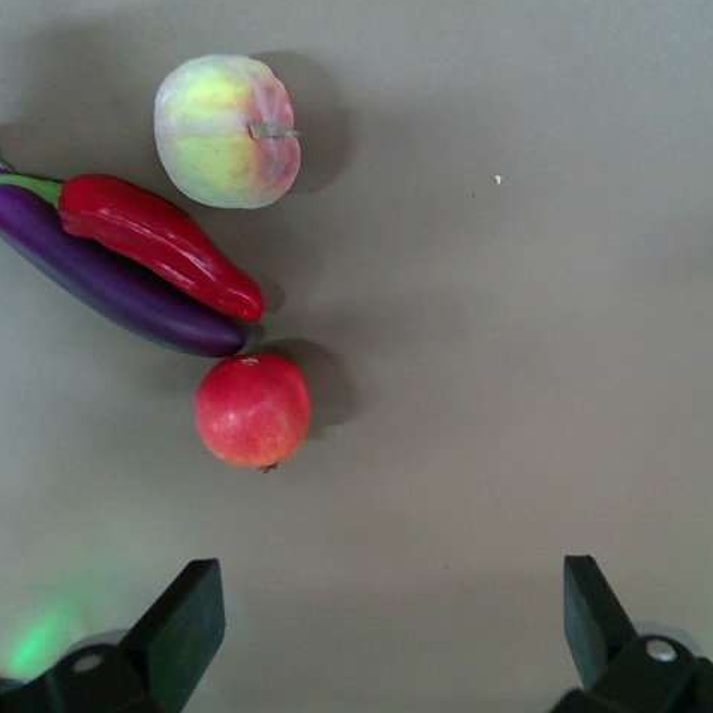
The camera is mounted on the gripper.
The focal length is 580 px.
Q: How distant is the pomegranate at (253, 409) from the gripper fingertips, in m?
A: approx 0.242 metres
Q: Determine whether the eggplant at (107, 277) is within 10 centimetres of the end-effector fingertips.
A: nope
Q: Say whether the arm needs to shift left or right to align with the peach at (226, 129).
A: Left, no doubt.
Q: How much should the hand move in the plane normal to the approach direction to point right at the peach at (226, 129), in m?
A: In the end effector's frame, pointing the fingers straight at the peach at (226, 129) calls for a shift of 0.087 metres to the left and 0.155 metres up.
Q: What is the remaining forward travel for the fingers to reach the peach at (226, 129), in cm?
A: Close to 13.5 centimetres.
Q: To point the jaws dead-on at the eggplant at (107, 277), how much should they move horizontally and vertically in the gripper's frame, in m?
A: You'd move 0.184 metres to the left and 0.085 metres up.
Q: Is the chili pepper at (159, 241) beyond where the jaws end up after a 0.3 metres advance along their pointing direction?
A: nope
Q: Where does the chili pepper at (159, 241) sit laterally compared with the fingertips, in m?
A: Should be 0.153 metres to the left.
